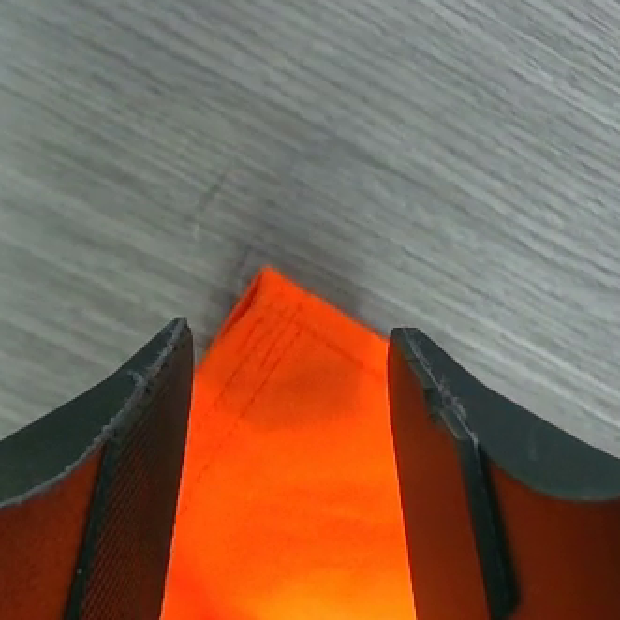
> my fingertips and the orange cloth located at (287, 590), less than 0.1 metres apart? Reply YES or NO.
YES
